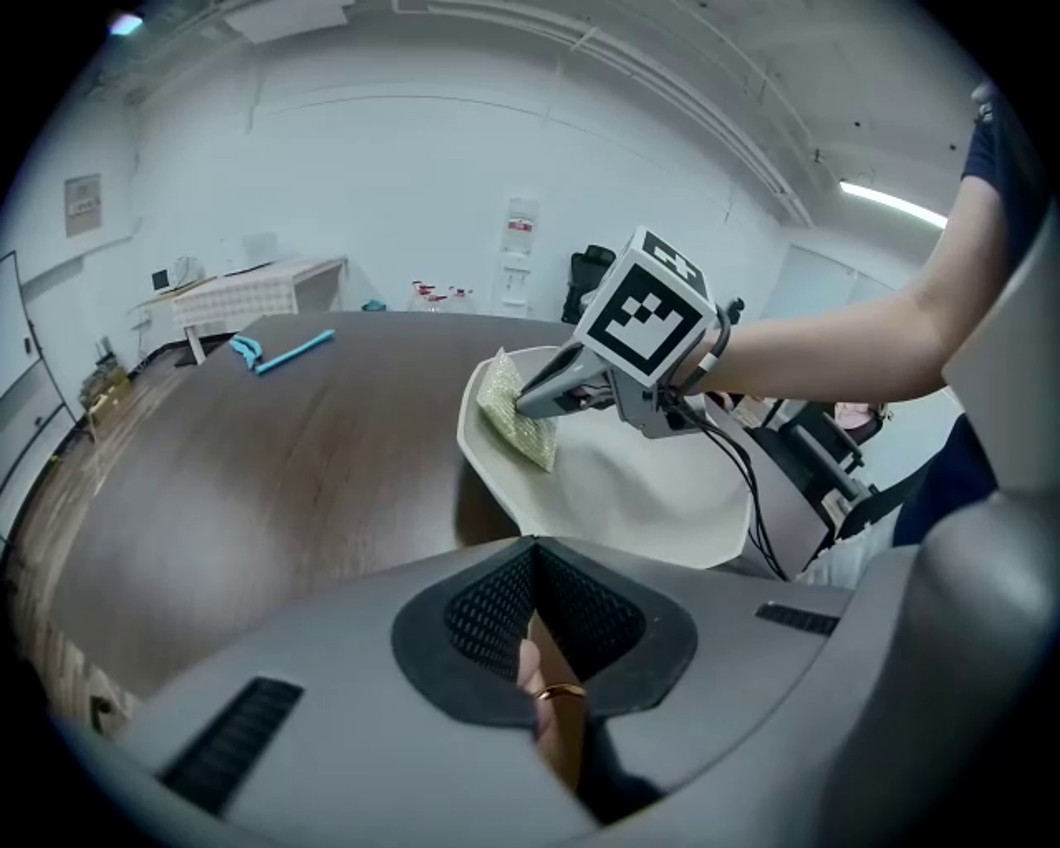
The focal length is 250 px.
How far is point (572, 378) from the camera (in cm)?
21.3
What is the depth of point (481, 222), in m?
1.956
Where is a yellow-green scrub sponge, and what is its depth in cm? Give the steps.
Pixel: (532, 438)
Opposite edges: (487, 372), (552, 462)
Size in the image = sqrt((552 - 487)**2 + (462 - 372)**2) = 111 px
Physical size ~ 12.1 cm
Depth = focal length * physical size / size in the image = 250 * 12.1 / 111 = 27.3 cm
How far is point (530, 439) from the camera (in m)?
0.264
